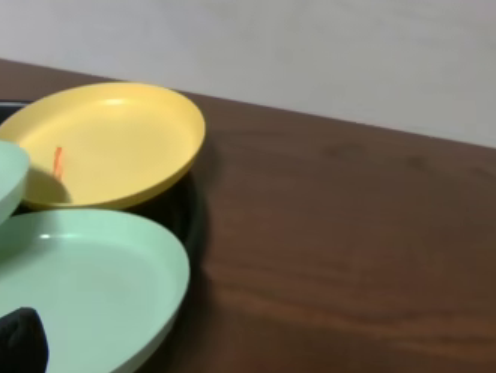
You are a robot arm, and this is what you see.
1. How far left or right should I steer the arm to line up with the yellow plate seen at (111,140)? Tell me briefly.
6.1 in left.
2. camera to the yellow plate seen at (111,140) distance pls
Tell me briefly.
Roughly 17.4 in.
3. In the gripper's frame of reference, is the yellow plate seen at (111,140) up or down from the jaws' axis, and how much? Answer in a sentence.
It's 3.3 in down in the gripper's frame.
